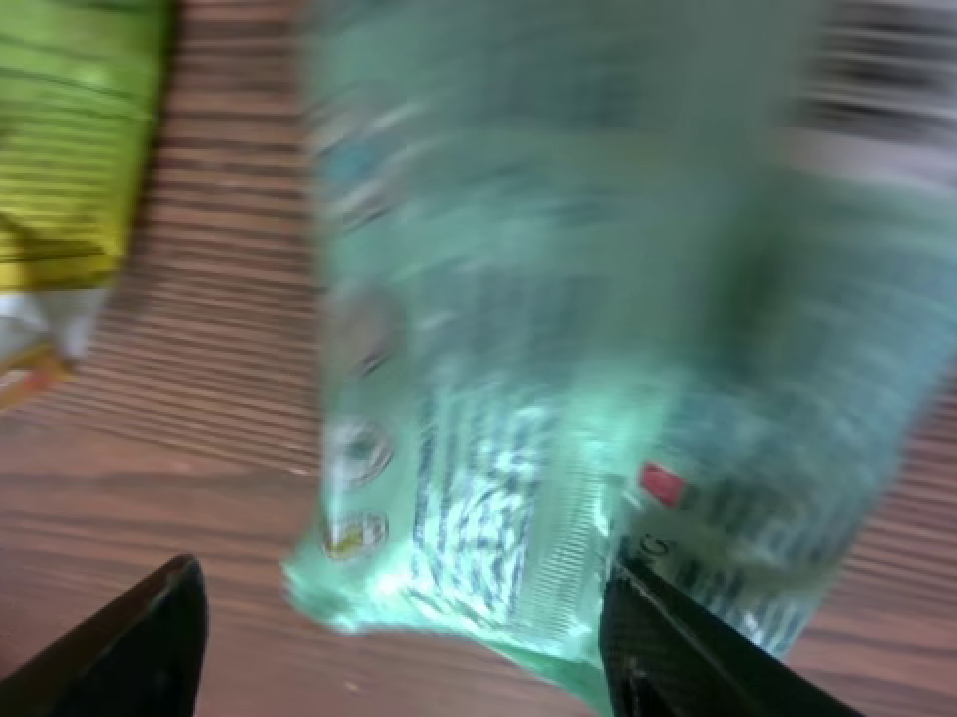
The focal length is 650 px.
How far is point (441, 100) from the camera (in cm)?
8.3
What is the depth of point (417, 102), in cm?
8.4
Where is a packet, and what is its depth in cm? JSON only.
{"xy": [660, 299], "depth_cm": 8.8}
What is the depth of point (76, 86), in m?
0.09
